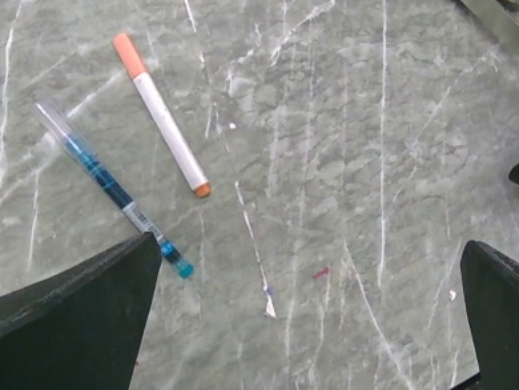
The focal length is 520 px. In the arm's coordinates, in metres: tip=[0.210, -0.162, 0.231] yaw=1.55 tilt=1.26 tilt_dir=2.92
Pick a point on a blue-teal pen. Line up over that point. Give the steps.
Blue-teal pen: at (113, 192)
Going straight down, the gripper lands at: (134, 306)
Error right in the picture ≈ -0.023 m
Error up in the picture ≈ 0.069 m
Picture right, in the arm's axes = (cos(yaw), sin(yaw)) = (cos(1.55), sin(1.55)) = (0.021, 1.000)
Picture up, in the arm's axes = (-sin(yaw), cos(yaw)) = (-1.000, 0.021)
Move = error right × picture right + error up × picture up = -0.023 × (0.021, 1.000) + 0.069 × (-1.000, 0.021) = (-0.069, -0.022) m
New position = tip + move = (0.210, -0.162) + (-0.069, -0.022) = (0.141, -0.184) m
Distance to move = √((-0.069)² + (-0.022)²) = 0.072 m
Already lined up (within 0.02 m)? 0.072 ≥ 0.02, so no
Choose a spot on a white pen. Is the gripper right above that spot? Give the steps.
White pen: at (161, 115)
Going straight down, the gripper lands at: (134, 306)
Error right in the picture ≈ -0.001 m
Error up in the picture ≈ 0.127 m
Picture right, in the arm's axes = (cos(yaw), sin(yaw)) = (cos(1.55), sin(1.55)) = (0.021, 1.000)
Picture up, in the arm's axes = (-sin(yaw), cos(yaw)) = (-1.000, 0.021)
Move = error right × picture right + error up × picture up = -0.001 × (0.021, 1.000) + 0.127 × (-1.000, 0.021) = (-0.127, 0.002) m
New position = tip + move = (0.210, -0.162) + (-0.127, 0.002) = (0.083, -0.160) m
Distance to move = √((-0.127)² + 0.002²) = 0.127 m
Lined up (within 0.02 m)? 0.127 ≥ 0.02, so no
